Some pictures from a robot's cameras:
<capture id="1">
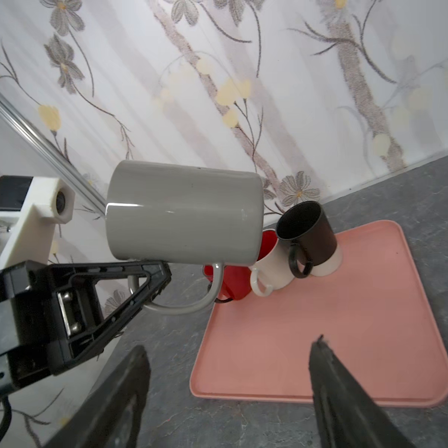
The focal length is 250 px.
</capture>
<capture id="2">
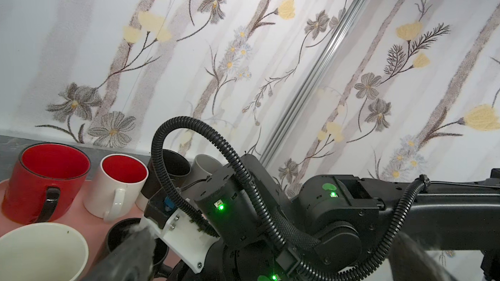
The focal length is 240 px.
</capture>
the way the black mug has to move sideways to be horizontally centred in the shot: right.
